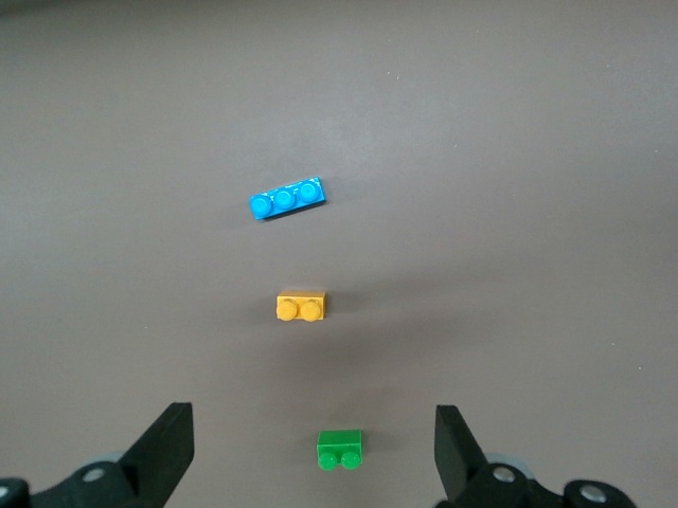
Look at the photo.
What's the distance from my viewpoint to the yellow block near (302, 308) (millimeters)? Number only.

542

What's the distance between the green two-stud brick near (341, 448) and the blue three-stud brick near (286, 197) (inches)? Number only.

14.0

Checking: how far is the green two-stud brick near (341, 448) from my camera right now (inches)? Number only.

22.6

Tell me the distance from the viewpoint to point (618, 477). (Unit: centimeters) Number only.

61.1

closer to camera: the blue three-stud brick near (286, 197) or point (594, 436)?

blue three-stud brick near (286, 197)

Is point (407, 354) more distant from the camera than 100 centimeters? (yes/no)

no

